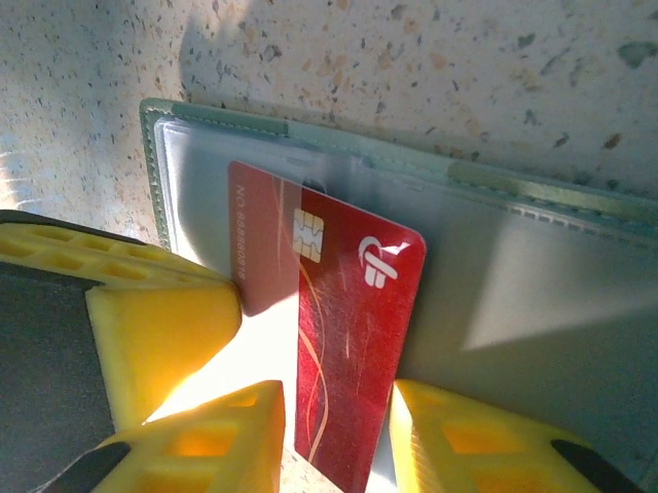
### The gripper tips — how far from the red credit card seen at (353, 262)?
34 mm

